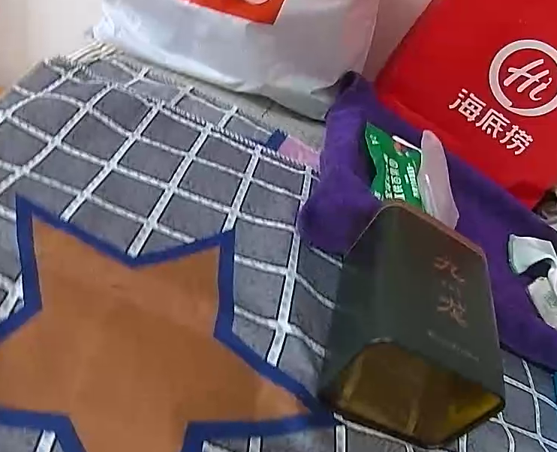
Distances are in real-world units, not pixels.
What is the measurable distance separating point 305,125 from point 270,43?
0.09 meters

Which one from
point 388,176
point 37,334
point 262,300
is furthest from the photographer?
point 388,176

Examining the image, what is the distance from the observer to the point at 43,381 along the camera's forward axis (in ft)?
0.54

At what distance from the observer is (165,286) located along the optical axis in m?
0.23

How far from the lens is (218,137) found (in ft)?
1.15

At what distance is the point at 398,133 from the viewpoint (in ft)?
1.48

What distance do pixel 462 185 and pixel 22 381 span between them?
17.26 inches

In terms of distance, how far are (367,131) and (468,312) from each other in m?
0.21

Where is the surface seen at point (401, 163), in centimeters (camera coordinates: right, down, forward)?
(9.9, -5.5, 37.2)

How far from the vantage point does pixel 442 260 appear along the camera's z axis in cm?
24.2

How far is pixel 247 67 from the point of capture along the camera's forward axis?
0.38 m

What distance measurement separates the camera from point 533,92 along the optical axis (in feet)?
1.33

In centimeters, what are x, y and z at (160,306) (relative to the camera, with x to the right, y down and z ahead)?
(-5.7, 3.6, 21.5)

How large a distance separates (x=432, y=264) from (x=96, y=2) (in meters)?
0.55

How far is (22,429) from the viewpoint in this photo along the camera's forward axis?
146mm

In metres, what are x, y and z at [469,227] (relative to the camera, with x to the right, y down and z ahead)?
(0.186, -0.005, 0.430)

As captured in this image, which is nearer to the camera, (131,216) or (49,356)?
(49,356)

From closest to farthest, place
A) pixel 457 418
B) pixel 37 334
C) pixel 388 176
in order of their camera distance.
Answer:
pixel 37 334 → pixel 457 418 → pixel 388 176

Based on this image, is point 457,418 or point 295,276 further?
point 295,276

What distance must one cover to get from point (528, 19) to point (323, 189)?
0.944 ft

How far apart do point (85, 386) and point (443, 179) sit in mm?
316

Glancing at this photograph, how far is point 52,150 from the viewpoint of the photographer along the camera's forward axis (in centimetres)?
26.4
